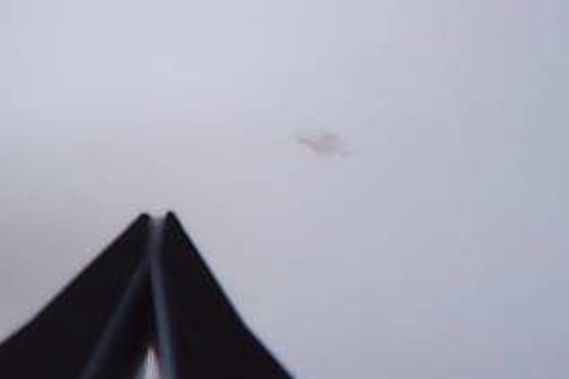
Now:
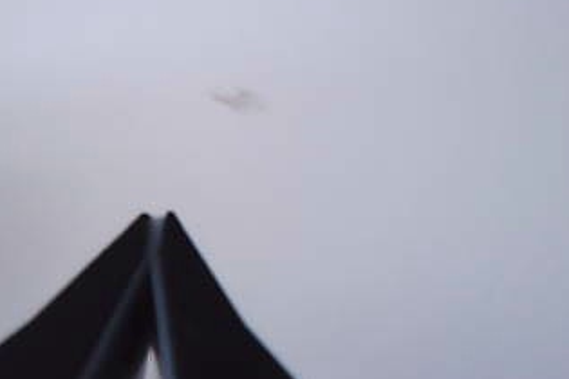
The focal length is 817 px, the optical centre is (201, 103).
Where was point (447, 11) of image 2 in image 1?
[531, 49]
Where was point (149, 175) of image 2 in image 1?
[241, 208]
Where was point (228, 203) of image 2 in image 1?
[315, 239]
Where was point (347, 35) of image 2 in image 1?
[432, 70]
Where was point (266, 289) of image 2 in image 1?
[350, 328]
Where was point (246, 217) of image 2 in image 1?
[332, 255]
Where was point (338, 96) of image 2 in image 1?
[422, 135]
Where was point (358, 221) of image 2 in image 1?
[438, 265]
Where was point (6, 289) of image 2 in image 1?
hidden
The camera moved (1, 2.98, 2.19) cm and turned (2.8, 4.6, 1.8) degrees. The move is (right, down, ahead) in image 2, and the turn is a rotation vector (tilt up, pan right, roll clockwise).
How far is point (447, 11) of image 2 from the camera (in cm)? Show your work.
In image 1: (531, 49)
Lens distortion: small
With the camera's turn undone = (531, 49) rotated by (-2.8, -4.6, -1.8) degrees = (455, 81)
Parallax in y = 81 - 11 = 70 px
Pixels from centre = 81 - 103 = -22 px
Depth = (focal length * move down - pixels from centre * move ahead) / parallax = (817 * 2.98 - (-22) * 2.19) / 70 = (2434.66 - (-48.18)) / 70 = 2482.84 / 70 = 35.5 cm
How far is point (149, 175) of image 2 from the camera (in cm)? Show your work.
In image 1: (241, 208)
Lens distortion: small
With the camera's turn undone = (241, 208) rotated by (-2.8, -4.6, -1.8) degrees = (179, 248)
Parallax in y = 248 - 175 = 73 px
Pixels from centre = 248 - 103 = 145 px
Depth = (focal length * move down - pixels from centre * move ahead) / parallax = (817 * 2.98 - 145 * 2.19) / 73 = (2434.66 - 317.55) / 73 = 2117.11 / 73 = 29.0 cm
